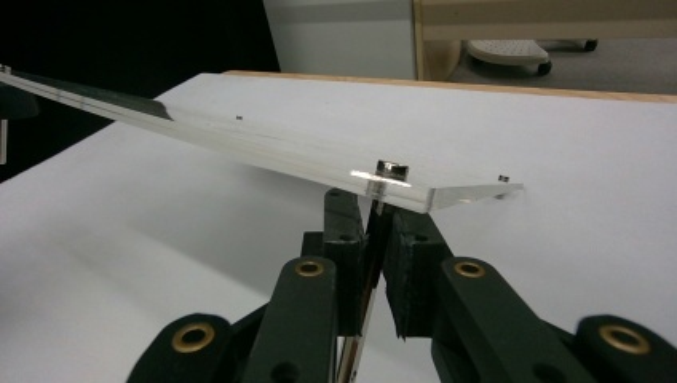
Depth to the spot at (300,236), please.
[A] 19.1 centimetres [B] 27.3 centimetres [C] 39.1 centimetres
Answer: B
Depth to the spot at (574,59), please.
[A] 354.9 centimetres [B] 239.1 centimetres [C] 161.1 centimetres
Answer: C
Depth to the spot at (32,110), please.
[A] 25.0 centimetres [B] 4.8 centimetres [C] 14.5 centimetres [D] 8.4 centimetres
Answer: A
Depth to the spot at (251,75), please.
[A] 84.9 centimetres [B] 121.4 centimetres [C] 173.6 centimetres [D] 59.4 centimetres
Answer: D
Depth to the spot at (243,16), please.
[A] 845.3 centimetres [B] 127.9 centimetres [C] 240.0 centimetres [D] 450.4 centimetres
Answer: B
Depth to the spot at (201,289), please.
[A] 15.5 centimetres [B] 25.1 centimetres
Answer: B
